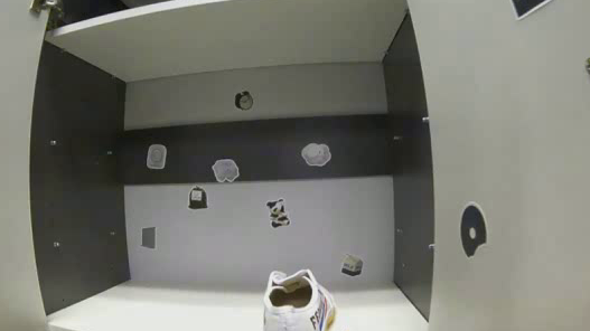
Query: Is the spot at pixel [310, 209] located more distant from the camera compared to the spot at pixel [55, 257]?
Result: Yep
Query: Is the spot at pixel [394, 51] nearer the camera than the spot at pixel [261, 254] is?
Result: Yep
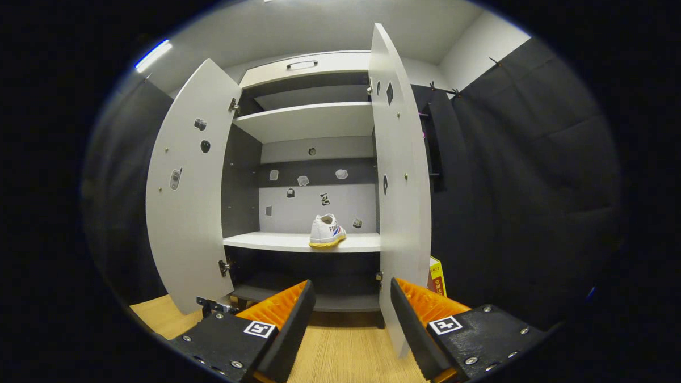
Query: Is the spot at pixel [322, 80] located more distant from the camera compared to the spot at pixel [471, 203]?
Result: Nope
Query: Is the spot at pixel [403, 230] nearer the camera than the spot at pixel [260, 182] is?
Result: Yep
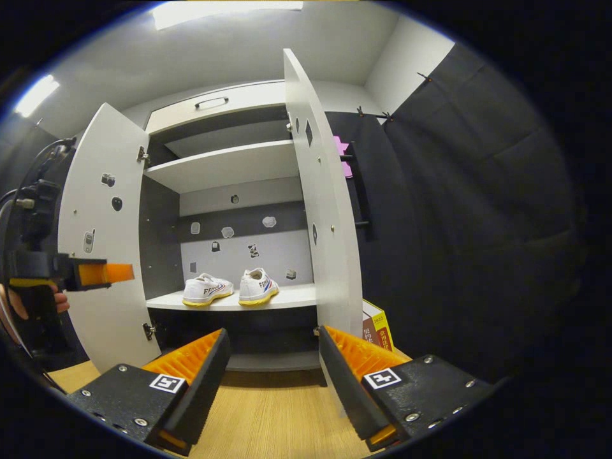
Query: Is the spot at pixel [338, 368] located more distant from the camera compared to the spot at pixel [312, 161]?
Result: Nope
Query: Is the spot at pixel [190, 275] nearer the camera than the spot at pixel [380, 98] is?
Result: Yep
